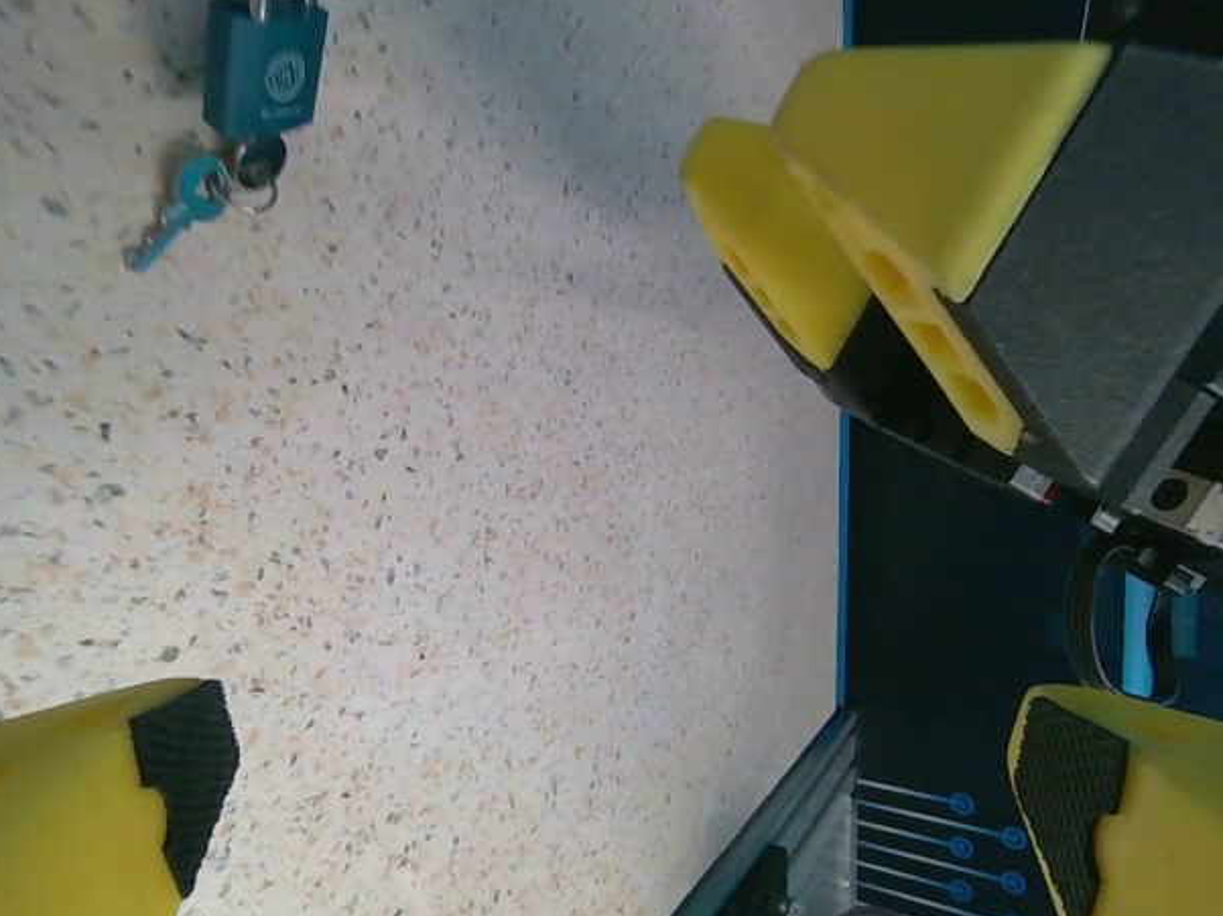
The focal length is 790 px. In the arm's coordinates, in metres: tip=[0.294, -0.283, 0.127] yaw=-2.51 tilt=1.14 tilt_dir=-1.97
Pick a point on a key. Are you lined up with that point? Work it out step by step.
Key: at (202, 181)
Spot straight below the gripper: (88, 617)
Gap right in the picture ≈ 0.018 m
Gap up in the picture ≈ 0.089 m
Picture right, in the arm's axes = (cos(yaw), sin(yaw)) = (cos(-2.51), sin(-2.51)) = (-0.807, -0.590)
Picture up, in the arm's axes = (-sin(yaw), cos(yaw)) = (0.590, -0.807)
Move = gap right × picture right + gap up × picture up = 0.018 × (-0.807, -0.590) + 0.089 × (0.590, -0.807) = (0.038, -0.082) m
Goal = tip + move = (0.294, -0.283) + (0.038, -0.082) = (0.332, -0.365) m
Length of the move = √(0.038² + (-0.082)²) = 0.090 m
Lined up (within 0.02 m)? 0.090 ≥ 0.02, so no
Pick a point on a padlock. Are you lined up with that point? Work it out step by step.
Padlock: at (265, 33)
Spot straight below the gripper: (88, 617)
Gap right in the picture ≈ 0.013 m
Gap up in the picture ≈ 0.112 m
Picture right, in the arm's axes = (cos(yaw), sin(yaw)) = (cos(-2.51), sin(-2.51)) = (-0.807, -0.590)
Picture up, in the arm's axes = (-sin(yaw), cos(yaw)) = (0.590, -0.807)
Move = gap right × picture right + gap up × picture up = 0.013 × (-0.807, -0.590) + 0.112 × (0.590, -0.807) = (0.056, -0.098) m
Goal = tip + move = (0.294, -0.283) + (0.056, -0.098) = (0.350, -0.381) m
Length of the move = √(0.056² + (-0.098)²) = 0.113 m
Lined up (within 0.02 m)? 0.113 ≥ 0.02, so no
